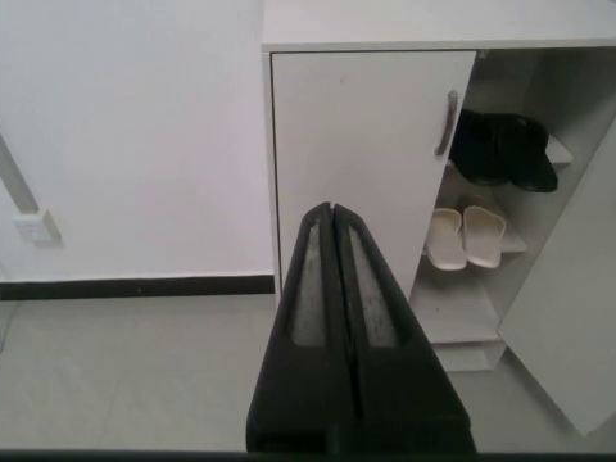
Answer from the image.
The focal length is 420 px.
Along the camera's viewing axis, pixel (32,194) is 85.6 cm out.
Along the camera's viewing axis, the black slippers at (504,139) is 64.2 cm out.
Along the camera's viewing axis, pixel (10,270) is 99.7 cm out.
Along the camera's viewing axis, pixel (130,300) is 106.3 cm out.
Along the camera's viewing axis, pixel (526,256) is 77.4 cm out.
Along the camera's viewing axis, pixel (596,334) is 64.0 cm out.
